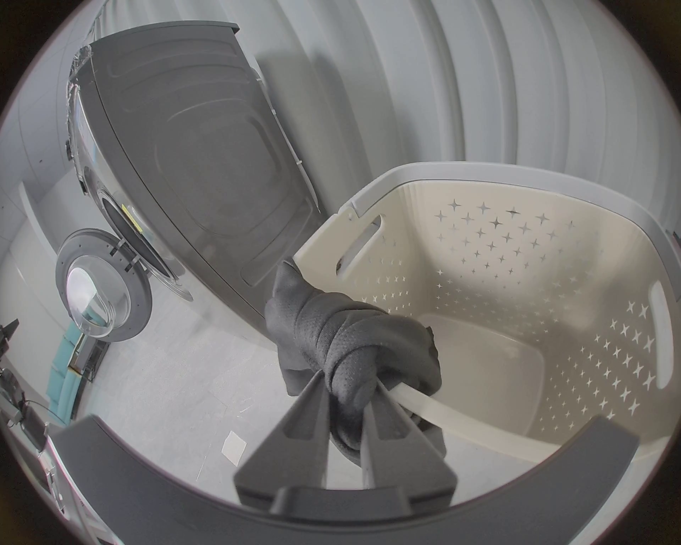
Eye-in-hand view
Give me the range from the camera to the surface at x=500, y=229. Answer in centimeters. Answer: Close to 19.3 centimeters.
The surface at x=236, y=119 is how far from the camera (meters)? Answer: It's 0.274 meters away.
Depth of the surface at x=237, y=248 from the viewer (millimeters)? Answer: The depth is 311 millimeters.
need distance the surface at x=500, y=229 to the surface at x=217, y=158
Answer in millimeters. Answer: roughly 457 millimeters
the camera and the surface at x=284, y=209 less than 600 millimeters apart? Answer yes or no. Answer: yes
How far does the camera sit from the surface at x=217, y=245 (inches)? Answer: Depth: 10.8 inches.
